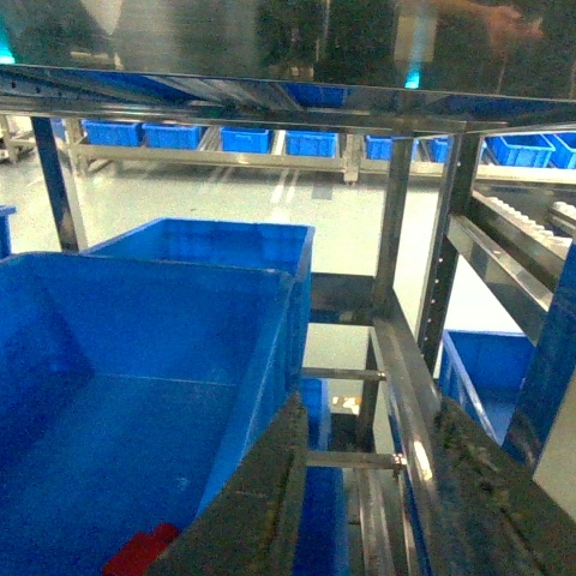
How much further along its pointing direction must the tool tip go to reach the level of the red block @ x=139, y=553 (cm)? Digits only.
13.9

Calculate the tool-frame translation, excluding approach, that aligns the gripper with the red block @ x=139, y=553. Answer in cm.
15.1 left, 27.7 down

